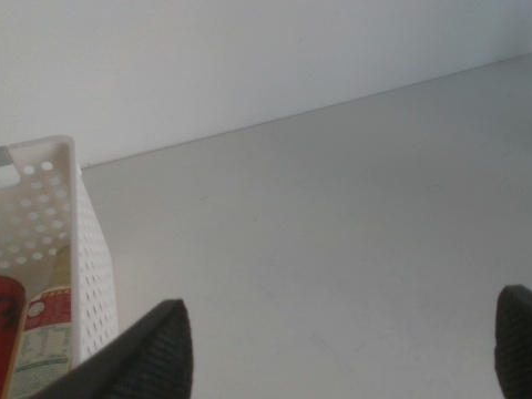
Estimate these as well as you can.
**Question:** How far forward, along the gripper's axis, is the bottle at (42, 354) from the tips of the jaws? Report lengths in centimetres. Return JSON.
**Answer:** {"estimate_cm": 18.2}

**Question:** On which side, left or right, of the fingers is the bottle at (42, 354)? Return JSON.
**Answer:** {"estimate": "left"}

